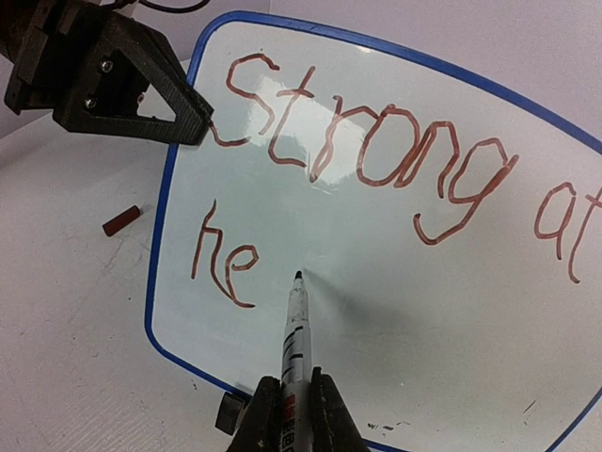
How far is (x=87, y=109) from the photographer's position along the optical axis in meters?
0.14

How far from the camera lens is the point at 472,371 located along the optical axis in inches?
5.58

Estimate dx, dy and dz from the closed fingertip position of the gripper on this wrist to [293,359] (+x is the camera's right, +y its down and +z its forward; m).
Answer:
(-0.002, -0.009, 0.005)

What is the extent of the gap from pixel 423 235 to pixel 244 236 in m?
0.08

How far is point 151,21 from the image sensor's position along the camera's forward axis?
48.1 cm

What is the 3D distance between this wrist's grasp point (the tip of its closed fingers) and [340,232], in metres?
0.07

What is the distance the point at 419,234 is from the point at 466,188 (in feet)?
0.09

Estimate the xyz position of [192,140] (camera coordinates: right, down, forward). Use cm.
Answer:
(-4.9, -4.2, 14.9)

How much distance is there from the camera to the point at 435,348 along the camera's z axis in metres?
0.14

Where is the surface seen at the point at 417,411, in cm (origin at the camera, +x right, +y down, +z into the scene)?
(7.1, 10.5, 15.6)

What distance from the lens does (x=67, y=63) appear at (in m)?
0.12

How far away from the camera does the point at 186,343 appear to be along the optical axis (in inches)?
7.30

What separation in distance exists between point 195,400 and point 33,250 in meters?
0.22

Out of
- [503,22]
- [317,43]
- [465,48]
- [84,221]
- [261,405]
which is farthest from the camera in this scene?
[465,48]

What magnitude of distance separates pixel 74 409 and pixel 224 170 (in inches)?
8.05

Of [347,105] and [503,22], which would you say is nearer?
[347,105]

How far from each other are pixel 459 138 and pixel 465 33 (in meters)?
0.46

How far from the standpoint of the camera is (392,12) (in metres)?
0.48

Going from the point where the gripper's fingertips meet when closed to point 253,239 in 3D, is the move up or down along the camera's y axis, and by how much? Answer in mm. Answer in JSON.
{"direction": "up", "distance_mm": 46}

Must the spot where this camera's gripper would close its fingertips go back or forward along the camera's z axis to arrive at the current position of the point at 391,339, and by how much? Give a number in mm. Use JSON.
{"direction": "forward", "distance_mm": 56}

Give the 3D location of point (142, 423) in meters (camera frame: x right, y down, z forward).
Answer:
(-0.104, 0.135, 0.180)

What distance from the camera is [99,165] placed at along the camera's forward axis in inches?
13.54

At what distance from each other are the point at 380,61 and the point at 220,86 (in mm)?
74

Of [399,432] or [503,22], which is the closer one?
[399,432]

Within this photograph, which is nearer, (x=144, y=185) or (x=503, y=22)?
(x=144, y=185)

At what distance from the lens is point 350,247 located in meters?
0.14

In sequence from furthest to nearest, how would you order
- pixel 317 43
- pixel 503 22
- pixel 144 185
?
pixel 503 22 → pixel 144 185 → pixel 317 43
